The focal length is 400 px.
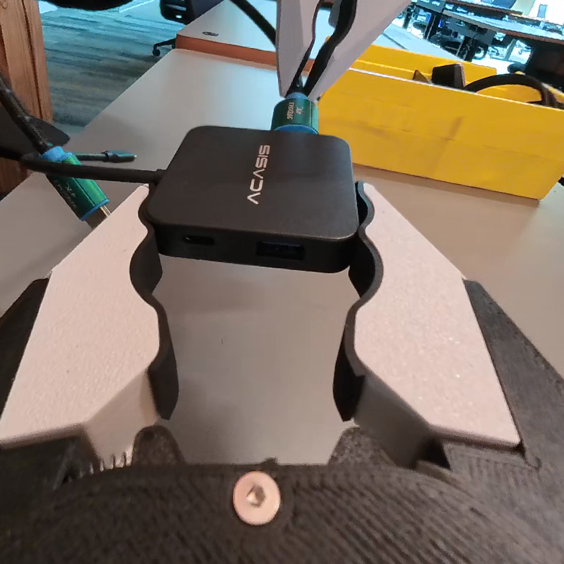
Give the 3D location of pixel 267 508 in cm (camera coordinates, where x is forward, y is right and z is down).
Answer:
(5.7, -0.2, 2.8)

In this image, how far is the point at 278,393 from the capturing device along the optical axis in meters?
0.213

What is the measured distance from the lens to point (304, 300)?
0.877 ft

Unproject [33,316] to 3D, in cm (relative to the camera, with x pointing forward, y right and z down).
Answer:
(7.8, -5.0, 0.6)

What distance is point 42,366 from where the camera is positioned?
70mm

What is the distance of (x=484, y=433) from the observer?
6.7 cm

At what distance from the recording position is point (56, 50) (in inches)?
114.70

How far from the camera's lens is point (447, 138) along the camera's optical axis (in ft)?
1.362

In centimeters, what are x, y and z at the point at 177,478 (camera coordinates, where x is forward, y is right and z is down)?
(5.5, -1.4, 2.4)

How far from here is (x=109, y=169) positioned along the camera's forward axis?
12.5cm

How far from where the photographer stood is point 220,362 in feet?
0.716

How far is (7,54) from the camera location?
69.3cm
